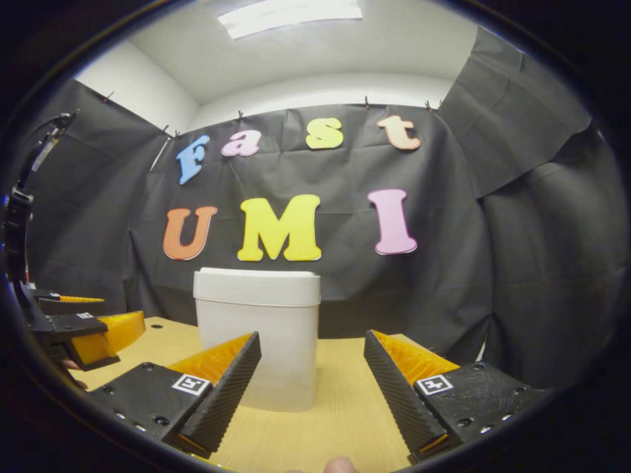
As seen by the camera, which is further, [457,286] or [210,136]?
[210,136]

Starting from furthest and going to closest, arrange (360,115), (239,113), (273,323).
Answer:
1. (239,113)
2. (360,115)
3. (273,323)

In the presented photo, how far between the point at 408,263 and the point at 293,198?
0.550 m

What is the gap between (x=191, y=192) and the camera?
95.6 centimetres

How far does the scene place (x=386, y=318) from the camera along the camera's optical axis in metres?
0.716

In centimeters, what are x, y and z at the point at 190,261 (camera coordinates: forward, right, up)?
(84.1, -57.4, -12.6)

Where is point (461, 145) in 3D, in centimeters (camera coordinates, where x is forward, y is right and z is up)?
(74.1, 70.7, 51.2)

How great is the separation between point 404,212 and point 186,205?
1033 millimetres

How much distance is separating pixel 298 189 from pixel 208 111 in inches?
76.40

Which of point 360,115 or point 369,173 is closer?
point 369,173

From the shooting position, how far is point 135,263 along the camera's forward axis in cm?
82.1

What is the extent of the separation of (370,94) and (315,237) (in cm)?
169.9

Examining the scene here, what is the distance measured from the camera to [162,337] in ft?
1.715

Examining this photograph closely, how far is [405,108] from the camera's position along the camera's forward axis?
91.7 cm

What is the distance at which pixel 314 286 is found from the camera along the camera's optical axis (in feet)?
0.955

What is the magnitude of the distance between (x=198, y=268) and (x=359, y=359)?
0.774 metres

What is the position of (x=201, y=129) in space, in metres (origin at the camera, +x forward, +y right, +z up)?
(1.110, -0.778, 0.845)

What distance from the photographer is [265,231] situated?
33.26 inches

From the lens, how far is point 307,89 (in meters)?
1.583

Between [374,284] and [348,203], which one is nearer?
[374,284]

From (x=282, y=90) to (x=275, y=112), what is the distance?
1.002m

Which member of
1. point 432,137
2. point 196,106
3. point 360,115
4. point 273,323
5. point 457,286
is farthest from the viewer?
point 196,106

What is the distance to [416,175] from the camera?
0.791 meters
